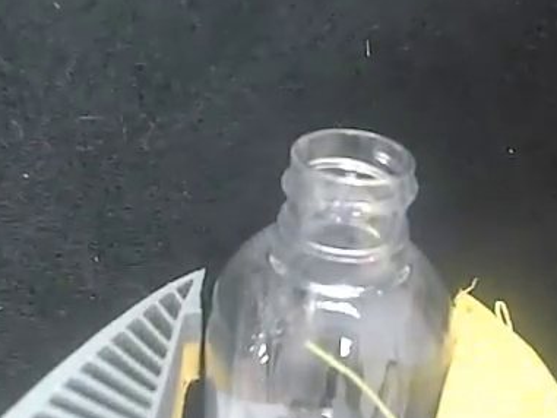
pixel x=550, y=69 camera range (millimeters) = 150
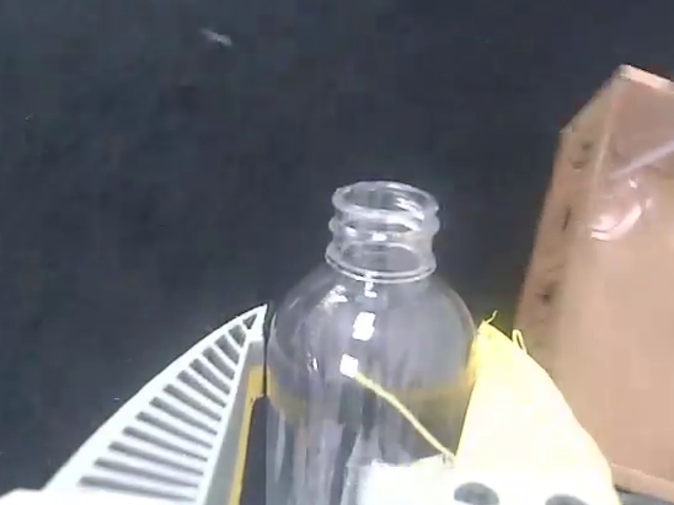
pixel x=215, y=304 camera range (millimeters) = 239
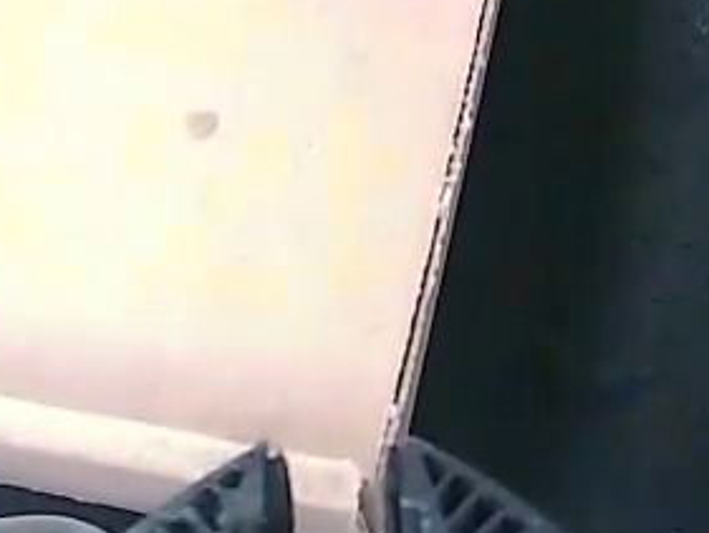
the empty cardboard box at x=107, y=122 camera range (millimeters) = 228
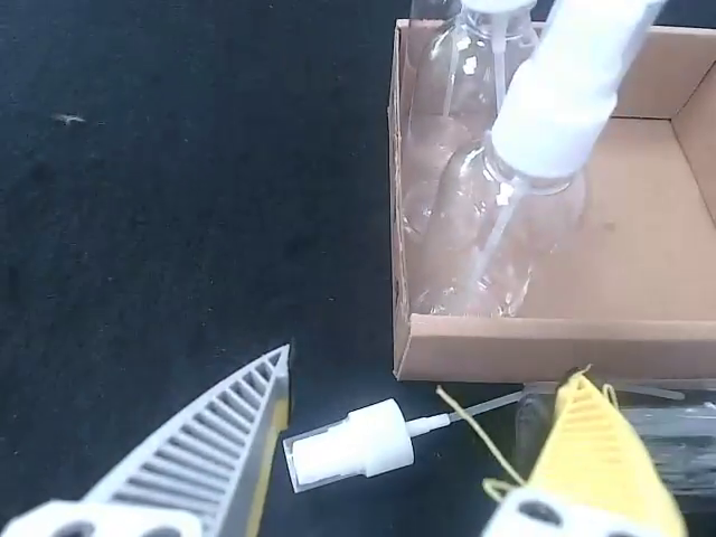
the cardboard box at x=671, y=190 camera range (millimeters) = 251
